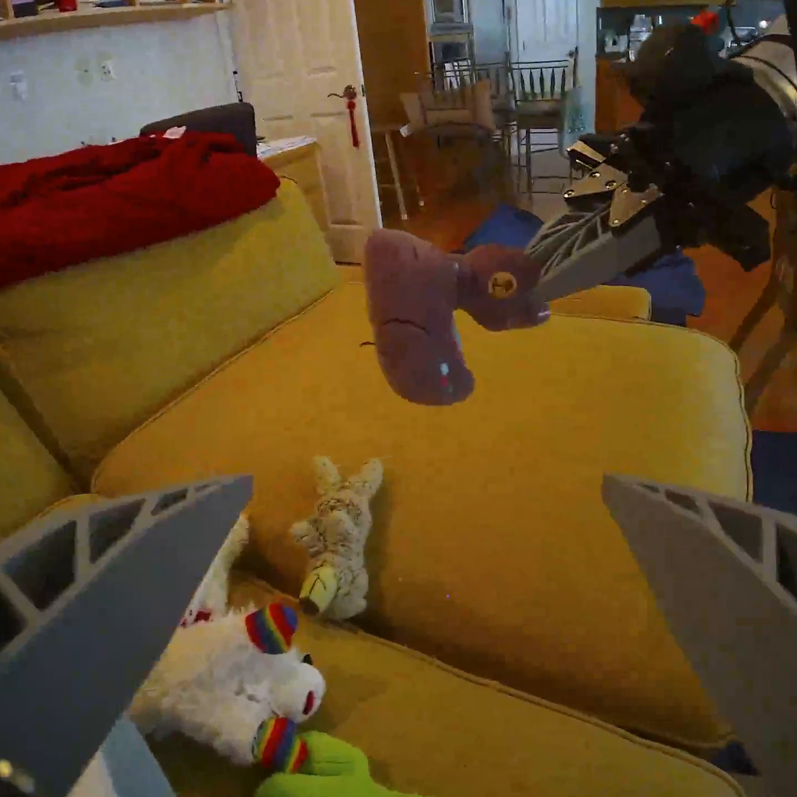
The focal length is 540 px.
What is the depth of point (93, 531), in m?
0.077
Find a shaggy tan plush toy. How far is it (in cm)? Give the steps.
Position in the image: (334, 533)
Endpoints: (321, 614), (340, 473)
Size in the image = sqrt((340 - 321)^2 + (614 - 473)^2) = 142 px
True size: about 12.4 cm
Depth = focal length * true size / size in the image = 540 * 12.4 / 142 = 47.2 cm
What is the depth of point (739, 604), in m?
0.067
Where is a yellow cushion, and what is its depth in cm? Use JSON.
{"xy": [501, 568], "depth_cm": 43.6}
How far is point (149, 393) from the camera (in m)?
0.690
